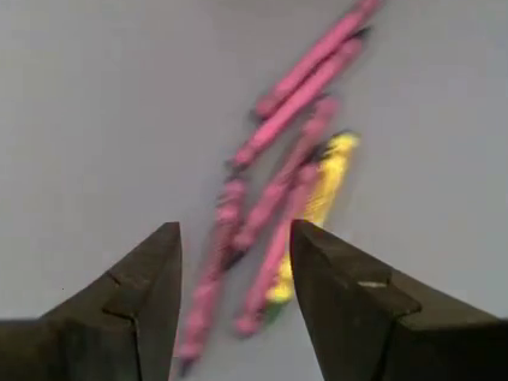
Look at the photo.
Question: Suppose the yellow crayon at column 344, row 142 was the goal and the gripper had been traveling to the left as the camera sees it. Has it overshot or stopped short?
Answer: Overshot.

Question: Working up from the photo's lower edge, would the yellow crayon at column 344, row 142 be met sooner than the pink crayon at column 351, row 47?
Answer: Yes.

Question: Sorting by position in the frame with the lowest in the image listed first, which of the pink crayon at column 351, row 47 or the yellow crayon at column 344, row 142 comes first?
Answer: The yellow crayon.

